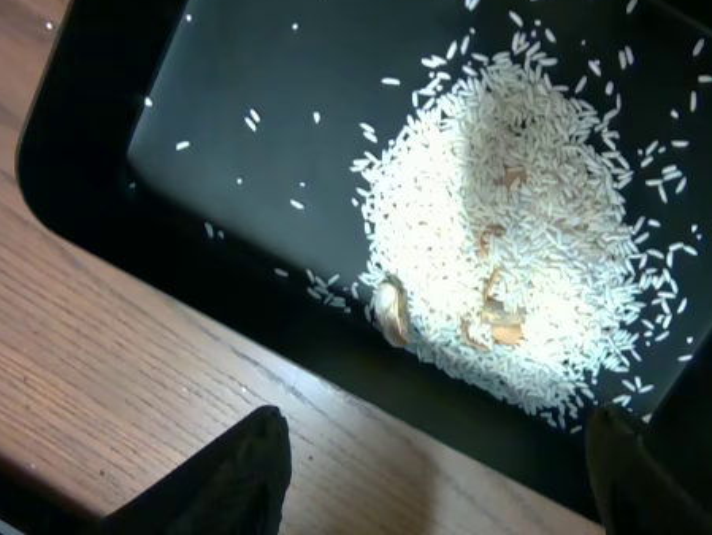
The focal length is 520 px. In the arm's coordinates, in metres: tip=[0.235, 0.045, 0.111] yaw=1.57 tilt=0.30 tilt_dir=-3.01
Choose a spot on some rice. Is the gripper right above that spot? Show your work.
Rice: at (501, 250)
Spot straight below the gripper: (443, 289)
Gap right in the image ≈ 0.023 m
Gap up in the image ≈ 0.017 m
Image right, in the arm's axes = (cos(yaw), sin(yaw)) = (cos(1.57), sin(1.57)) = (0.001, 1.000)
Image up, in the arm's axes = (-sin(yaw), cos(yaw)) = (-1.000, 0.001)
Move = gap right · image right + gap up · image up = 0.023 · (0.001, 1.000) + 0.017 · (-1.000, 0.001) = (-0.017, 0.023) m
New position = tip + move = (0.235, 0.045) + (-0.017, 0.023) = (0.218, 0.068) m
Distance to move = √((-0.017)² + 0.023²) = 0.029 m
Lined up (within 0.02 m)? 0.029 ≥ 0.02, so no
